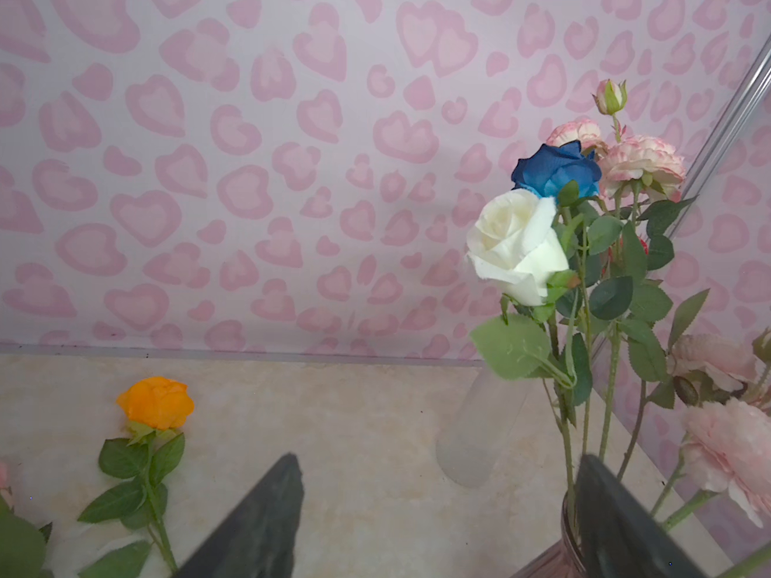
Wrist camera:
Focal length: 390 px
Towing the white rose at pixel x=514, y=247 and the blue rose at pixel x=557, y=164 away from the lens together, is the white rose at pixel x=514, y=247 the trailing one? yes
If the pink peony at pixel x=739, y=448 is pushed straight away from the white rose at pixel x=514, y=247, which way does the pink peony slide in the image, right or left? right
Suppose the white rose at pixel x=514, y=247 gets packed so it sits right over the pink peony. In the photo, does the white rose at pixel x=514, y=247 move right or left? right
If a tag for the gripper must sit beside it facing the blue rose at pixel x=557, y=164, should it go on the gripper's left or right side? right
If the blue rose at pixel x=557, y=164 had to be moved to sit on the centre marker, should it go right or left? left
